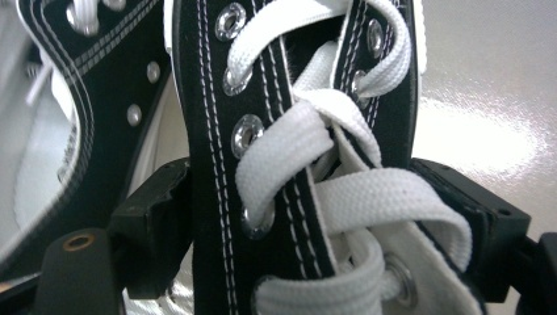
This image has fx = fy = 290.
Question: am i right that the spot at pixel (491, 168) is further from camera than the spot at pixel (50, 226)
Answer: Yes

Question: The spot at pixel (171, 238) or the spot at pixel (439, 101), farther from camera?
Answer: spot at pixel (439, 101)

Question: Find the distance between the spot at pixel (477, 141) and the camera. Answer in centimetres. Leave out the unit.
Answer: 34.0

